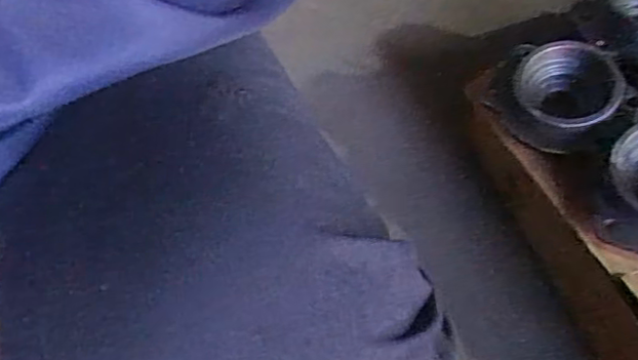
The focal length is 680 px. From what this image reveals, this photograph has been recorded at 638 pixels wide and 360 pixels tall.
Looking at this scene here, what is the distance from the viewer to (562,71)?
0.632 metres

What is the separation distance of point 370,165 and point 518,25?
0.251 metres

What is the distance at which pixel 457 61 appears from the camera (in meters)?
0.876

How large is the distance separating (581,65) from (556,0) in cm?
20.7

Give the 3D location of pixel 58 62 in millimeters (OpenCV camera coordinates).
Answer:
(-75, -34, 195)

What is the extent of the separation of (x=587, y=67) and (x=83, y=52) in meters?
0.522

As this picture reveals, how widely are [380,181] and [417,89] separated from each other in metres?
0.134

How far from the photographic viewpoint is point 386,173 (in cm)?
85.0

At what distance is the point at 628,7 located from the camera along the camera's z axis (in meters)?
0.693

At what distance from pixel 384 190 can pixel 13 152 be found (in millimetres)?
662

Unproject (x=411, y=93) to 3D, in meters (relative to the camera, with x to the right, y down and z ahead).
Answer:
(0.120, -0.112, 0.886)

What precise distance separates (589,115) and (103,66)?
46.8 cm

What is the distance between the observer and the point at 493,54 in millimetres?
842

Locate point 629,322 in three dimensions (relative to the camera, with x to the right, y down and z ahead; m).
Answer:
(0.231, 0.106, 0.510)

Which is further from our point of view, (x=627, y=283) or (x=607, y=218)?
(x=607, y=218)

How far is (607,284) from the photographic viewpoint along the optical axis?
52.5cm

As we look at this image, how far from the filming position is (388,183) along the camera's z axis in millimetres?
853

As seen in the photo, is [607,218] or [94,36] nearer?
[94,36]

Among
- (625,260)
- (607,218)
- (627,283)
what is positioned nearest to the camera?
(625,260)

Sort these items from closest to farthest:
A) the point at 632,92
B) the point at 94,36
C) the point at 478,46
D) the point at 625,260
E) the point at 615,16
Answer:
1. the point at 94,36
2. the point at 625,260
3. the point at 632,92
4. the point at 615,16
5. the point at 478,46

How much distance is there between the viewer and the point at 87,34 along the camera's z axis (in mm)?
196

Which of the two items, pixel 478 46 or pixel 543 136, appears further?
pixel 478 46

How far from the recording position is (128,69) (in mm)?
202
